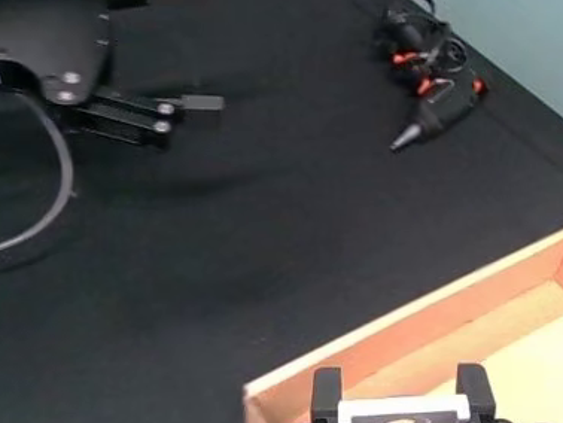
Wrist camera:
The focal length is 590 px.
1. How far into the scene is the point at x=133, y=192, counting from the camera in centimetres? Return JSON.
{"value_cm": 37.1}
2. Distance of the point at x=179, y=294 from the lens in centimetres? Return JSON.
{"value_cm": 32.1}
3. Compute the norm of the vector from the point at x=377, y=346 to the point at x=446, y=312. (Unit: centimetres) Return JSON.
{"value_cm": 4.2}
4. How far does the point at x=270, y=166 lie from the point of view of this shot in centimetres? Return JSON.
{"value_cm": 39.5}
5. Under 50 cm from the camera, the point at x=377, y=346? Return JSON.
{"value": true}
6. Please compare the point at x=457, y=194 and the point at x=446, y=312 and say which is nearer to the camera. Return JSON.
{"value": "point at x=446, y=312"}
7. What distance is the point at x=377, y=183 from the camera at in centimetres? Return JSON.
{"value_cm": 38.9}
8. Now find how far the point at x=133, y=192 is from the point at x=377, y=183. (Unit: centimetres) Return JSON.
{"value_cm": 15.5}
